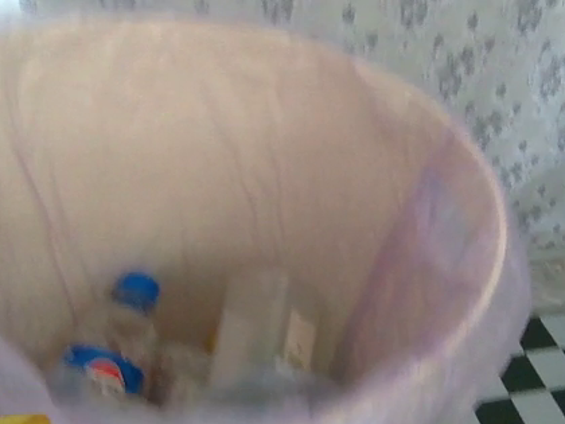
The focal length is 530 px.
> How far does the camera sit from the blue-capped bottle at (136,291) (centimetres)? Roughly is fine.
roughly 39 centimetres
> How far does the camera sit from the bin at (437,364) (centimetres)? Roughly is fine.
roughly 14 centimetres
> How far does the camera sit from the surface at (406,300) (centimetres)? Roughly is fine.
roughly 27 centimetres
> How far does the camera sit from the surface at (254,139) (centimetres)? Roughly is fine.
roughly 35 centimetres
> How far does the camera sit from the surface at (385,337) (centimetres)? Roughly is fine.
roughly 30 centimetres
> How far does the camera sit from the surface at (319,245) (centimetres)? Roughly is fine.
roughly 36 centimetres
